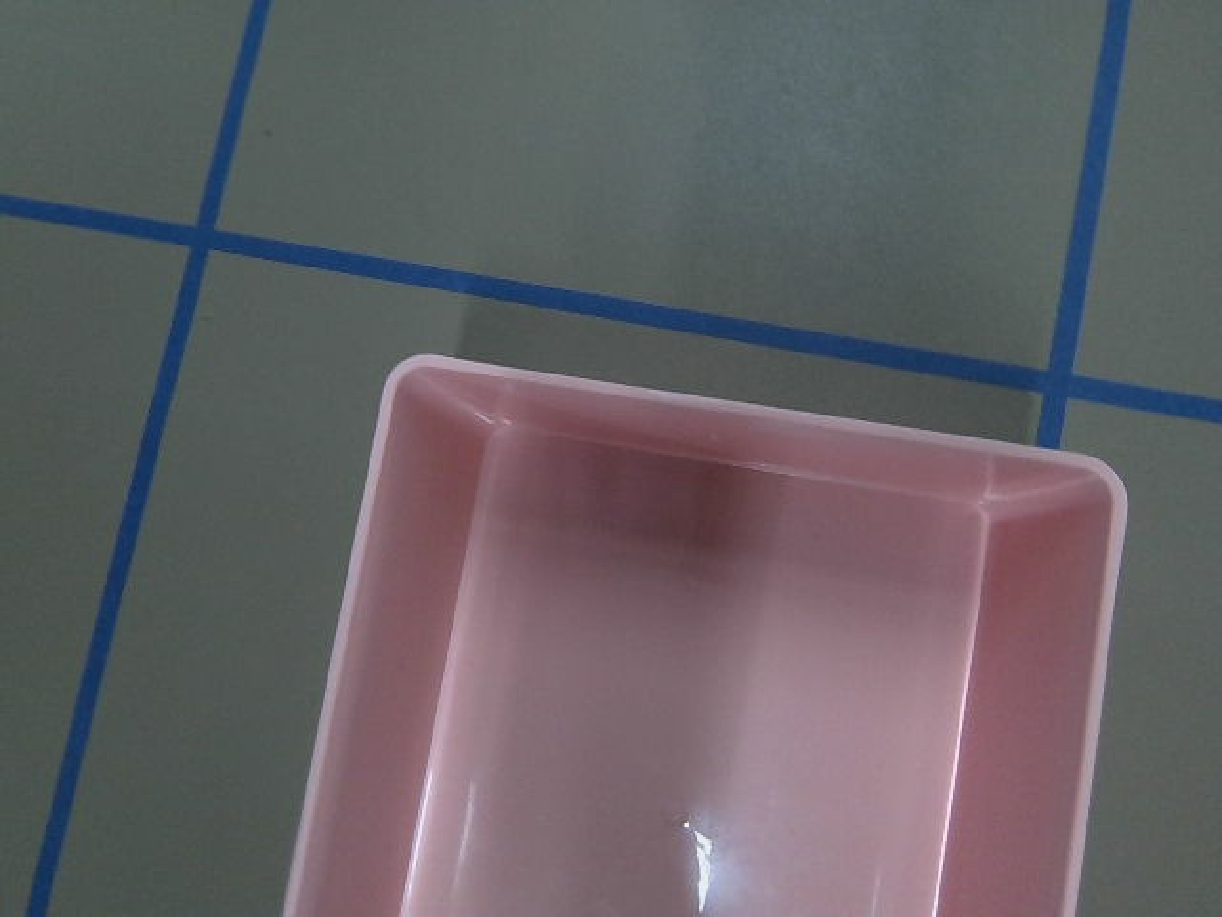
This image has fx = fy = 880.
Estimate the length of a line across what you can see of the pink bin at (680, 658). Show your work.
Physical span ≈ 24.6 cm
Edge pixels: (339, 632), (1092, 746)
Span in pixels = √((1092 - 339)² + (746 - 632)²) = 762 px
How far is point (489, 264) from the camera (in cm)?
41.5
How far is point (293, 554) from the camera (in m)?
0.411
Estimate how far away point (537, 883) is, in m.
0.383
